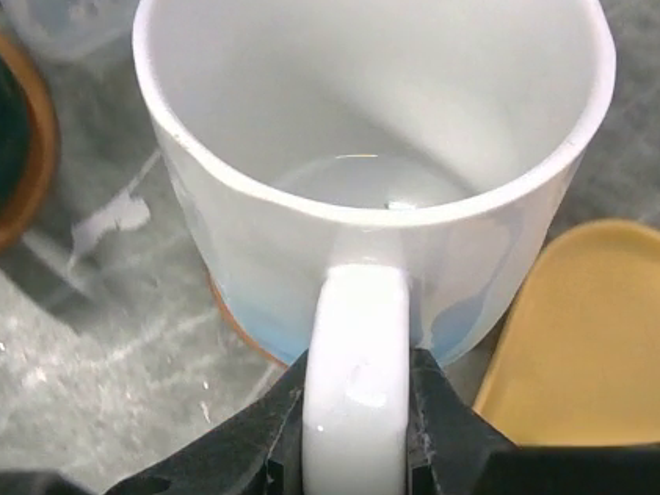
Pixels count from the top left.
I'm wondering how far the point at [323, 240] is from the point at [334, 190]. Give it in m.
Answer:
I'd say 0.077 m.
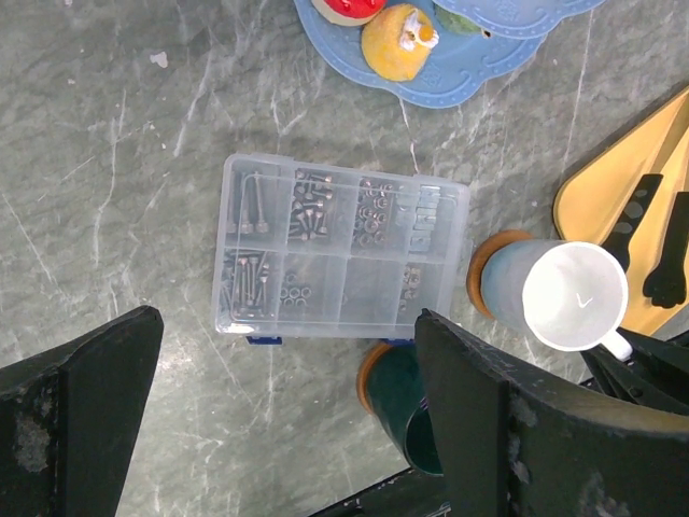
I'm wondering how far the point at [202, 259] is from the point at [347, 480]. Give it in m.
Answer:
I'd say 0.269 m.
